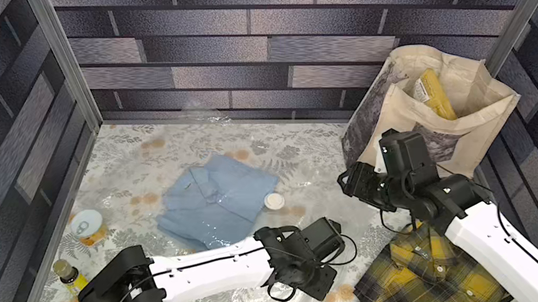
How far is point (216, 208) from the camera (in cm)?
101.2
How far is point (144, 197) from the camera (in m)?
1.06
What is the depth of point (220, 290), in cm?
53.6
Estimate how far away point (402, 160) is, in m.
0.59
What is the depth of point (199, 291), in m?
0.50
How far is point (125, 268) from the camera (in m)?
0.46
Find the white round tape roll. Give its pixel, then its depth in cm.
(86, 223), 93.4 cm
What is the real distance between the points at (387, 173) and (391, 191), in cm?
3.3
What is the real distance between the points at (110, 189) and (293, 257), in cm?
68.0
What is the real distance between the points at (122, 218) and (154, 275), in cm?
59.9
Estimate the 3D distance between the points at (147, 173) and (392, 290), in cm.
71.9
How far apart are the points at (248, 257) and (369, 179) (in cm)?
28.2
